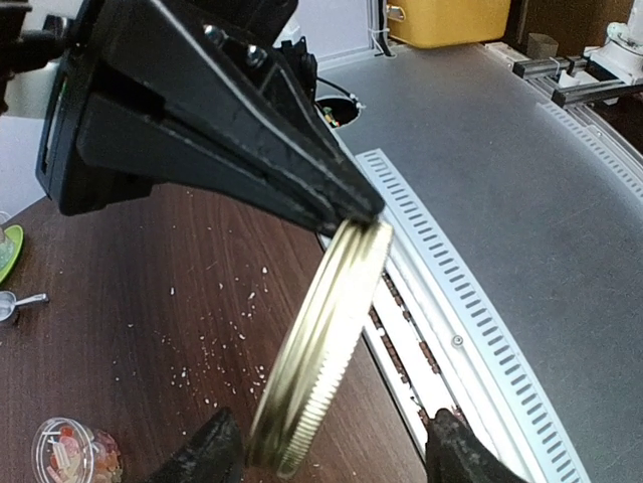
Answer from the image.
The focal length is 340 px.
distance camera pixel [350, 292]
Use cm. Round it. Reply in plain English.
Pixel [350, 292] sits about 7 cm away.

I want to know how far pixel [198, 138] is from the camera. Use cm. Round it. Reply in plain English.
I'd estimate 7 cm.

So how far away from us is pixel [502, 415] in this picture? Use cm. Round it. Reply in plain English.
Close to 25 cm.

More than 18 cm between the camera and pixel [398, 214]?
Yep

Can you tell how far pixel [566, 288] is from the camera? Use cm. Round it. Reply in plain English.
Its depth is about 31 cm.

